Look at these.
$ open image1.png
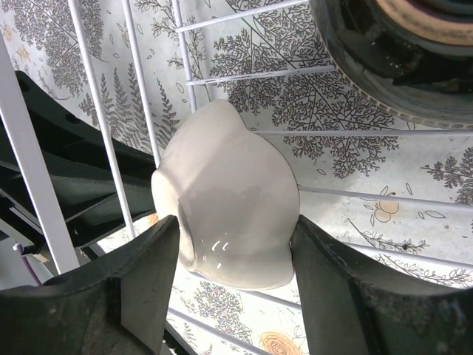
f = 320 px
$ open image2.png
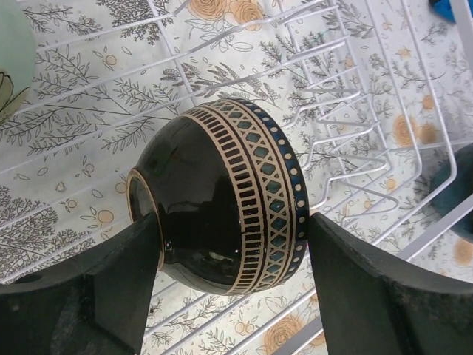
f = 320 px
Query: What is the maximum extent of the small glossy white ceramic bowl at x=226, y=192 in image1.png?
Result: 0.087m
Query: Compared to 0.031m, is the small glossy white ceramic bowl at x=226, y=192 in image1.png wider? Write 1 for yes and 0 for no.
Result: 1
